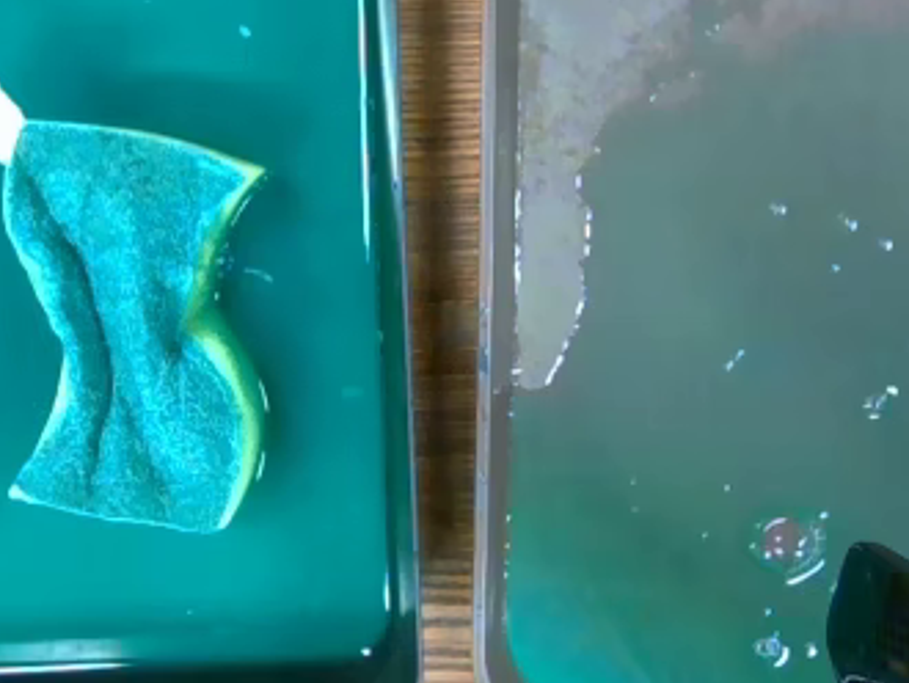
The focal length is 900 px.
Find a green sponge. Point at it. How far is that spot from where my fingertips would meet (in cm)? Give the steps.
Where the fingertips would meet: pixel (379, 594), depth ≈ 9.5 cm
Green sponge: pixel (125, 196), depth ≈ 24.6 cm
Ahead = object depth - fingertip depth = 24.6 - 9.5 = 15.1 cm
Right of the fingertips ≈ -7.2 cm
Down from the fingertips ≈ -5.6 cm
Total distance = sqrt(ahead^2 + right^2 + down^2) = sqrt(15.1^2 + (-7.2)^2 + (-5.6)^2) = 17.6 cm
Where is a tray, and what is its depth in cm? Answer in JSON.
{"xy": [155, 648], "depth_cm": 28.9}
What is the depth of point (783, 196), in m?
0.280
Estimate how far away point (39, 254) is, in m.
0.251
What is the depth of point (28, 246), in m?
0.252
